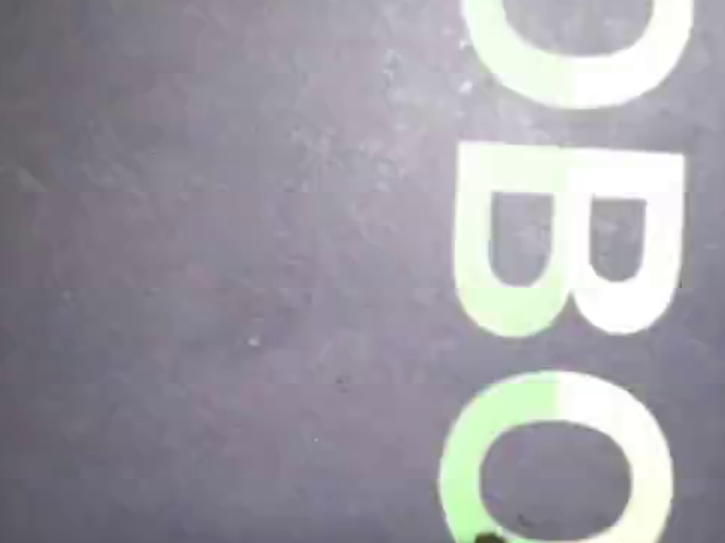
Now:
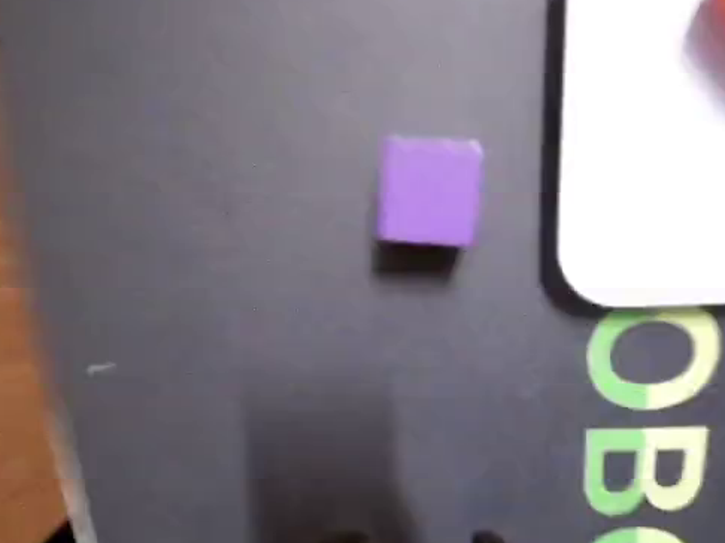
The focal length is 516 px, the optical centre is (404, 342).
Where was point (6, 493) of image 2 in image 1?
out of view
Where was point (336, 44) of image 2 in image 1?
out of view
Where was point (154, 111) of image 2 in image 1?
out of view
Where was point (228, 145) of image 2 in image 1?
out of view
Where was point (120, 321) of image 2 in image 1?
out of view
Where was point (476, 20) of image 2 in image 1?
out of view
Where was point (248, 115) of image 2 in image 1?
out of view
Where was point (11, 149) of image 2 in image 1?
out of view
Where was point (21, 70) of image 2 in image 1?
out of view
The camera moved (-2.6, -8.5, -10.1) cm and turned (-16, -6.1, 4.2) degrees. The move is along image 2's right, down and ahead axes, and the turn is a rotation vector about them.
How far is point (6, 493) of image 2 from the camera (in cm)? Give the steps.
Same point in image 1: out of view, so can't triangulate
Estimated depth ≈ 22.3 cm
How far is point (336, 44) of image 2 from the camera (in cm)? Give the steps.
Same point in image 1: out of view, so can't triangulate
Estimated depth ≈ 14.5 cm
